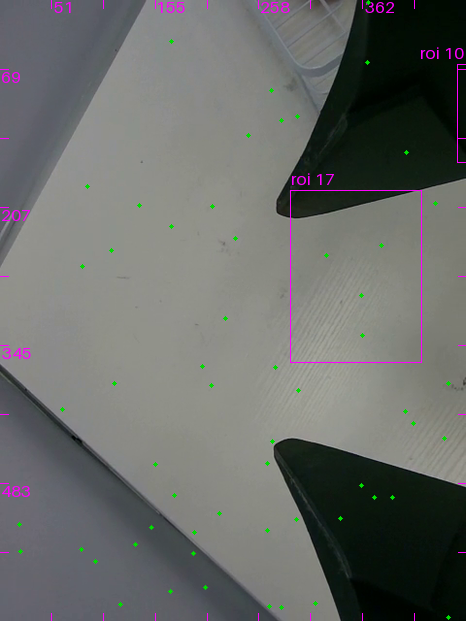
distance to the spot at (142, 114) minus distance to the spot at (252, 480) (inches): 3.8
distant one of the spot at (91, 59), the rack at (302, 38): spot at (91, 59)
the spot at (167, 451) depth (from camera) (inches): 16.4
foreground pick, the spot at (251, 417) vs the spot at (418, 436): spot at (418, 436)
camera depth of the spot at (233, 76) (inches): 17.5
